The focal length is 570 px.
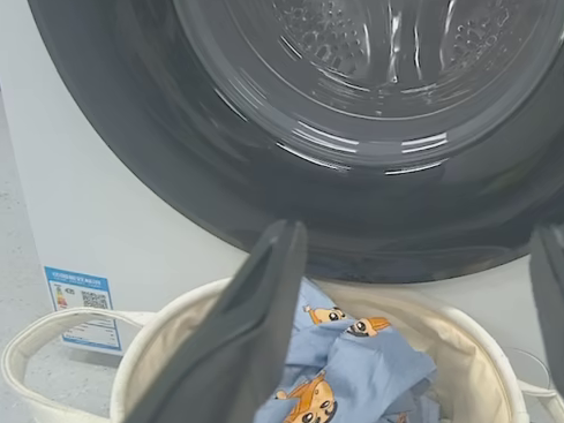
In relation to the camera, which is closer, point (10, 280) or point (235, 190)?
point (235, 190)

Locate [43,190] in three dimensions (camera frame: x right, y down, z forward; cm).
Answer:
(-22.1, -2.1, 62.0)

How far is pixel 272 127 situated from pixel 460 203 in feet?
0.57

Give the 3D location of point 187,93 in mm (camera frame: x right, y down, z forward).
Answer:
(-73, -95, 489)

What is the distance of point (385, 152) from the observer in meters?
0.49

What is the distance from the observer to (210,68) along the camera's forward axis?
504 millimetres

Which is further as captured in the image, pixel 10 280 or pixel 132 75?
pixel 10 280

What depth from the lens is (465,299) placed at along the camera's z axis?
1.815 feet

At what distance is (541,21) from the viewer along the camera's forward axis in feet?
1.26

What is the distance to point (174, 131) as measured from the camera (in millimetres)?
492

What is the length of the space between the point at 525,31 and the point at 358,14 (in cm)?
13.8

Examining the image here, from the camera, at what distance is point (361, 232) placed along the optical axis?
19.35 inches

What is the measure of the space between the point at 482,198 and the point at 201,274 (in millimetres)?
309

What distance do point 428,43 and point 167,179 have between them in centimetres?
24.3

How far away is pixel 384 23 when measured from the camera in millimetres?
456

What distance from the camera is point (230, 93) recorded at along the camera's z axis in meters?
0.51

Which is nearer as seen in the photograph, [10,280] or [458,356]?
[458,356]

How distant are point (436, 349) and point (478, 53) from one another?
29.0 centimetres

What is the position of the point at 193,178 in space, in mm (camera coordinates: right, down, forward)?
(-70, -28, 506)

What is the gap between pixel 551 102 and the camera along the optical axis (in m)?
0.40

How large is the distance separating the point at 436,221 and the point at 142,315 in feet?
1.18
